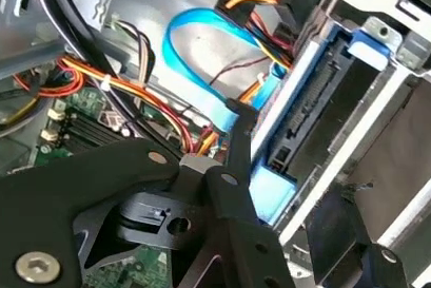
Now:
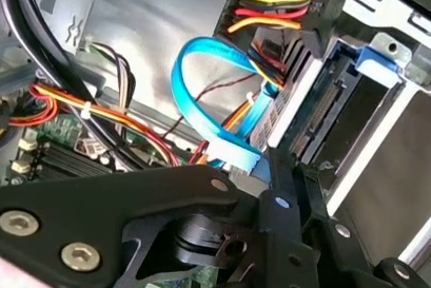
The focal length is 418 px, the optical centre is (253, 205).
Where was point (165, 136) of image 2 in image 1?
[183, 113]
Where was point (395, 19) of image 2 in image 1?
[384, 4]
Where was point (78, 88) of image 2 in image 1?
[100, 61]
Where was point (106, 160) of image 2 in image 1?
[127, 133]
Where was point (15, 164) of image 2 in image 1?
[44, 132]
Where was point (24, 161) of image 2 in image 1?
[53, 130]
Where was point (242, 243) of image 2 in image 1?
moved
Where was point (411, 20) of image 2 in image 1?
[399, 6]
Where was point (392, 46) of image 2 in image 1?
[383, 31]
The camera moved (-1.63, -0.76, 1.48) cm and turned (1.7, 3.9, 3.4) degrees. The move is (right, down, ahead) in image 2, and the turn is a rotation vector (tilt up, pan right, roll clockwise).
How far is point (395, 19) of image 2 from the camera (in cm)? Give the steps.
Same point in image 1: (384, 4)
Lens distortion: small
Corrected for the turn = (384, 4) rotated by (-1.7, -3.9, -3.4) degrees = (341, 16)
Disparity in x = 341 - 395 = -54 px
Pixels from centre = 341 - 253 = 88 px
Depth = (focal length * move right - pixels from centre * move ahead) / disparity = (418 * (-1.63) - 88 * 1.48) / (-54) = (-681.34 - 130.24) / (-54) = -811.58 / (-54) = 15.0 cm
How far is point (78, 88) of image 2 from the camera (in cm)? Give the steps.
Same point in image 1: (100, 61)
Lens distortion: small
Corrected for the turn = (100, 61) rotated by (-1.7, -3.9, -3.4) degrees = (60, 81)
Disparity in x = 60 - 78 = -18 px
Pixels from centre = 60 - 253 = -193 px
Depth = (focal length * move right - pixels from centre * move ahead) / disparity = (418 * (-1.63) - (-193) * 1.48) / (-18) = (-681.34 - (-285.64)) / (-18) = -395.7 / (-18) = 22.0 cm
